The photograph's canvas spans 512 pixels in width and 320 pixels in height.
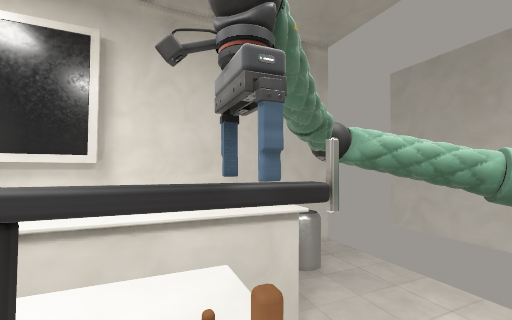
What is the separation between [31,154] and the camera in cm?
244.6

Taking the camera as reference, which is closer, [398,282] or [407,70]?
[398,282]

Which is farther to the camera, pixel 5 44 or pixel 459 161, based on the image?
pixel 5 44

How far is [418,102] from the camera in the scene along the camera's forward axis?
4776mm

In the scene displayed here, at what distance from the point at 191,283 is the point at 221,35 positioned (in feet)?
2.748

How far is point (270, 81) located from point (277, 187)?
0.494 ft

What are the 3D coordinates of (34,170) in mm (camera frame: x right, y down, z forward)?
(-2266, 107, 2562)

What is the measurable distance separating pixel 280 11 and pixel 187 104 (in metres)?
3.090

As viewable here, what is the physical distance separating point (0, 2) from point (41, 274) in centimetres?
288.2

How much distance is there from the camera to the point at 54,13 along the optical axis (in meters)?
2.663

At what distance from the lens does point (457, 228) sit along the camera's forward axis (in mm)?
4145

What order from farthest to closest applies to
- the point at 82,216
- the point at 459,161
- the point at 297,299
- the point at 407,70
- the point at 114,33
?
the point at 407,70
the point at 114,33
the point at 297,299
the point at 459,161
the point at 82,216

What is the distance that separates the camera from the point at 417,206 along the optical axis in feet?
15.606

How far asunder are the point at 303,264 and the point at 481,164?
2586 mm

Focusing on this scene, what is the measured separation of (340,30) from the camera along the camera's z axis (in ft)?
11.937

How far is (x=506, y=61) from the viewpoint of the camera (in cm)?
362.0

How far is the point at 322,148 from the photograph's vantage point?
65.7 centimetres

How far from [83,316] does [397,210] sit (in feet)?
18.428

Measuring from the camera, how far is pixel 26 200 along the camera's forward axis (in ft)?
0.742

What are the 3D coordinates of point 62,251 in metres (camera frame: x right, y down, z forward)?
(-0.977, 0.462, 1.265)

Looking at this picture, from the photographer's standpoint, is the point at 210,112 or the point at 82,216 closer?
the point at 82,216

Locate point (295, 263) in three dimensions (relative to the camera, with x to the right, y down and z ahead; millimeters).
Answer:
(287, 753, 1821)

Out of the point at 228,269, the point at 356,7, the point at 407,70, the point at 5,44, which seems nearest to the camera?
the point at 228,269
